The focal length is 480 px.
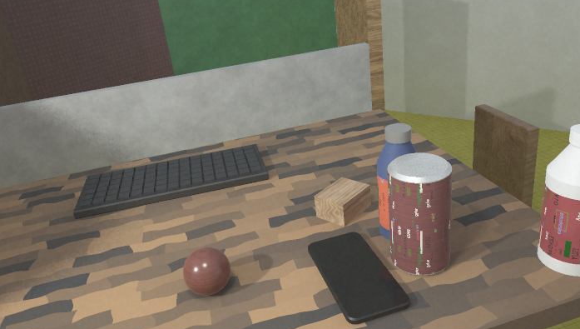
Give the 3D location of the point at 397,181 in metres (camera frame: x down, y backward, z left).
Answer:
(0.018, -0.491, -0.109)

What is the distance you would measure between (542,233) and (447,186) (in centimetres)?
12.6

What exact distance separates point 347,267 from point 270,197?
21.7cm

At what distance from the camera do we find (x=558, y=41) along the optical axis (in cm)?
240.5

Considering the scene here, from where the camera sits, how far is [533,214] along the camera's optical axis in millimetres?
609

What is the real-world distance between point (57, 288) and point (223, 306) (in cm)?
21.8

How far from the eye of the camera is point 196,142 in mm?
1019

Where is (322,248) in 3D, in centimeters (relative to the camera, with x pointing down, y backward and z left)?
(10.1, -58.4, -3.9)

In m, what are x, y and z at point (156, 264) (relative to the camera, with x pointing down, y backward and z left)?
(0.125, -0.610, 0.167)

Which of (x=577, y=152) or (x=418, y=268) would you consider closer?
(x=577, y=152)

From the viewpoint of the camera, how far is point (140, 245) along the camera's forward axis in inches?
25.74

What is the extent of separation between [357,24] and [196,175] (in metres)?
1.10

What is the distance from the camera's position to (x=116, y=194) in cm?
76.2

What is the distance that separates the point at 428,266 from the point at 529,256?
119mm

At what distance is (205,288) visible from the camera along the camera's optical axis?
1.704 feet

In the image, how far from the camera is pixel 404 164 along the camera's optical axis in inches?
19.98

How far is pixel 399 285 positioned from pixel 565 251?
17.3 cm

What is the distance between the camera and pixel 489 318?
46.3 centimetres

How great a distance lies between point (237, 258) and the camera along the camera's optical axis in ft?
1.97
